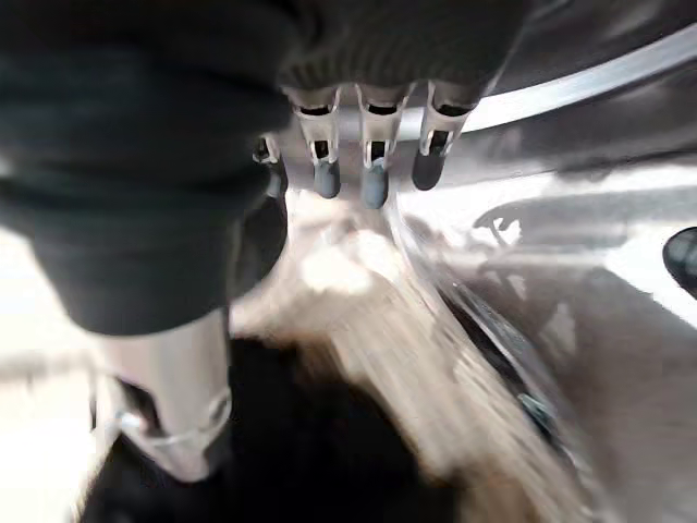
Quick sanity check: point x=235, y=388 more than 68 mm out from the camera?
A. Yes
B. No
A. Yes
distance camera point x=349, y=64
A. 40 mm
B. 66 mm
B. 66 mm
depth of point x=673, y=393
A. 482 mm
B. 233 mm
B. 233 mm
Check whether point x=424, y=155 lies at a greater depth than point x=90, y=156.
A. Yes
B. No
A. Yes
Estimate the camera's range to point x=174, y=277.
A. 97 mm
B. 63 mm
B. 63 mm
